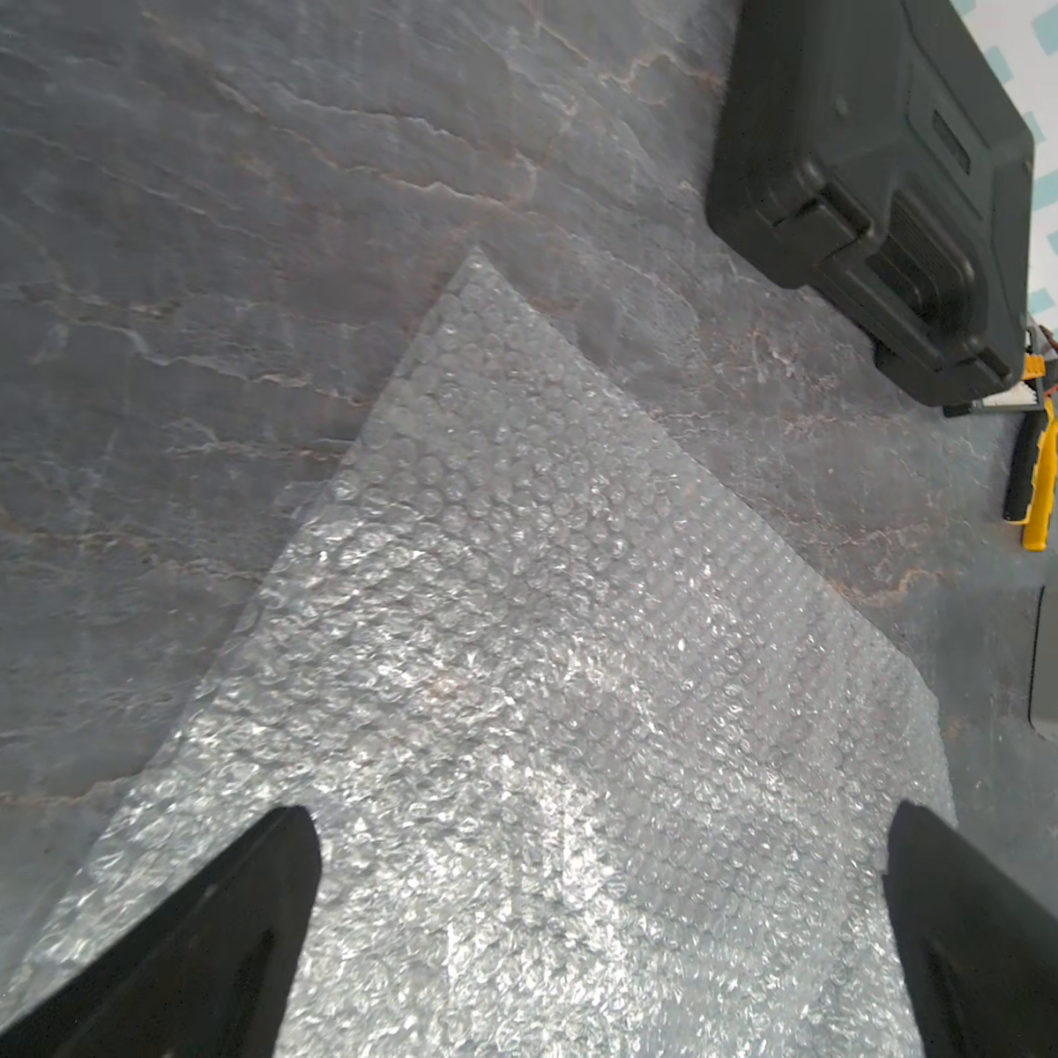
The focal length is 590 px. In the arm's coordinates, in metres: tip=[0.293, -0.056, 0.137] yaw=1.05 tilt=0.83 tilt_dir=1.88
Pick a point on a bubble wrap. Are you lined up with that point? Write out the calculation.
Bubble wrap: pixel (597, 736)
Where the gripper would land, going straight down: (368, 719)
Gap right in the picture ≈ 0.091 m
Gap up in the picture ≈ -0.018 m
Picture right, in the arm's axes = (cos(yaw), sin(yaw)) = (cos(1.05), sin(1.05)) = (0.498, 0.867)
Picture up, in the arm's axes = (-sin(yaw), cos(yaw)) = (-0.867, 0.498)
Move = gap right × picture right + gap up × picture up = 0.091 × (0.498, 0.867) + (-0.018) × (-0.867, 0.498) = (0.061, 0.070) m
New position = tip + move = (0.293, -0.056) + (0.061, 0.070) = (0.354, 0.014) m
Length of the move = √(0.061² + 0.070²) = 0.093 m
Lined up (within 0.02 m)? 0.093 ≥ 0.02, so no
